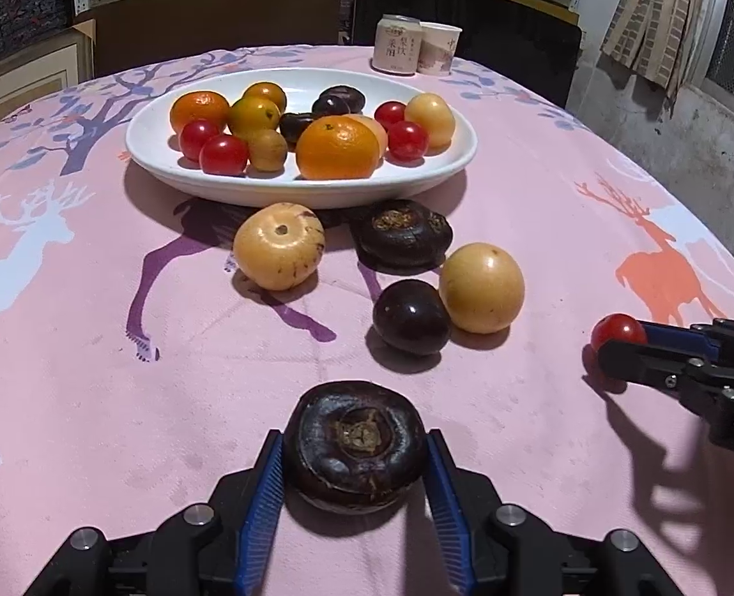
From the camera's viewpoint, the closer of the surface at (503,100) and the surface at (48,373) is the surface at (48,373).
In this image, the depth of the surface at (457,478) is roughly 3.5 in.
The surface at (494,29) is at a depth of 55.0 in.
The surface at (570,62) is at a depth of 53.1 in.
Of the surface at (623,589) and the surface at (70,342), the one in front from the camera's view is the surface at (623,589).
